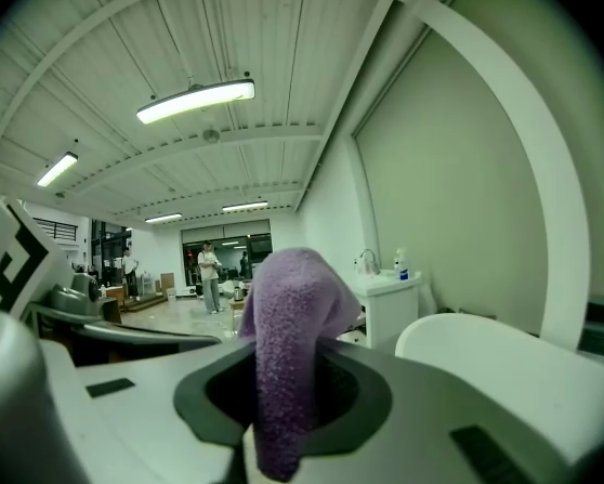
- the spot at pixel 360,222 camera range: 186 cm.
- camera depth of the purple cloth: 8 cm.
